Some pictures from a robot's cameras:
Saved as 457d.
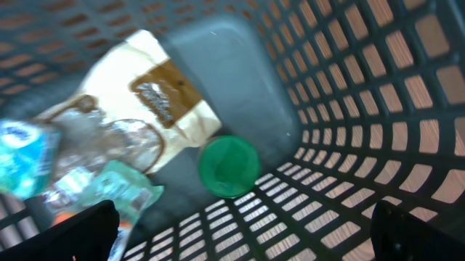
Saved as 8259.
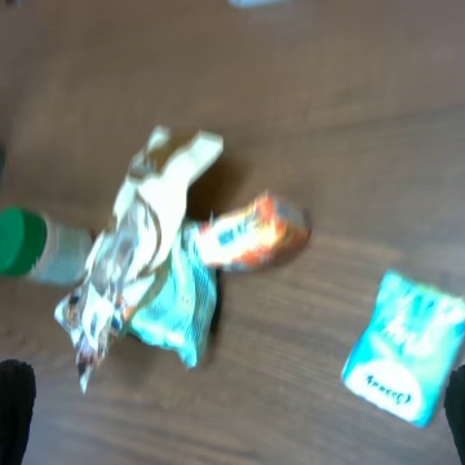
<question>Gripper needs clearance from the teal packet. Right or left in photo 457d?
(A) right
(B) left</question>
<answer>A</answer>
